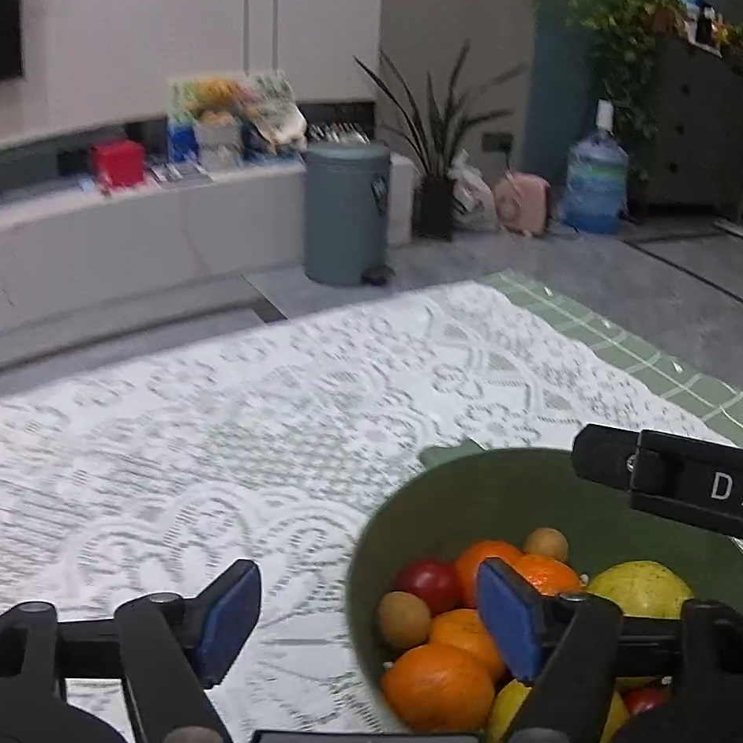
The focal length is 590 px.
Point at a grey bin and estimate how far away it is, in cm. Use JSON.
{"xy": [347, 212], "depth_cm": 157.2}
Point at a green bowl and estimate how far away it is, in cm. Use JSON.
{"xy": [492, 489], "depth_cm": 30.9}
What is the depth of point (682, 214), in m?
2.78
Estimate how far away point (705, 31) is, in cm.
225.7
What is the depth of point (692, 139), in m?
2.40
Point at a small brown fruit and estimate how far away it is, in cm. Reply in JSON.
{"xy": [403, 619], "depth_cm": 25.8}
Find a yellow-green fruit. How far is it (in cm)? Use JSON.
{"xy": [642, 589], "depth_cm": 25.3}
